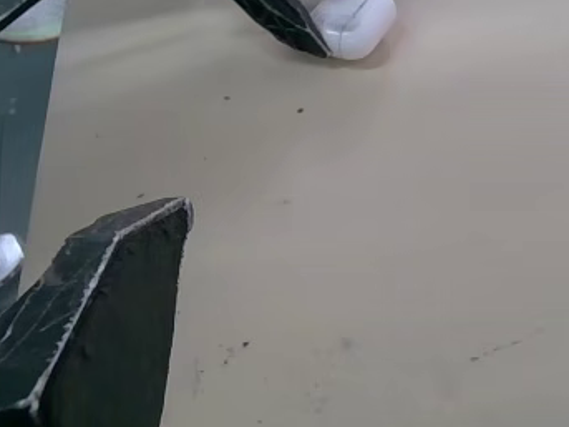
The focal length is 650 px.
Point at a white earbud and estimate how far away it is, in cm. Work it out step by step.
Location: (354, 19)
Edge pixels: (324, 37), (393, 0)
Span in pixels = sqrt((393 - 324)^2 + (37 - 0)^2) = 78 px
True span ≈ 4.4 cm
Distance from the camera = focal length * true span / span in pixels = 650 * 4.4 / 78 = 36.7 cm
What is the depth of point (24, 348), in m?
0.06
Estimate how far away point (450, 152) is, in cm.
30.2
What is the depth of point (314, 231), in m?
0.27
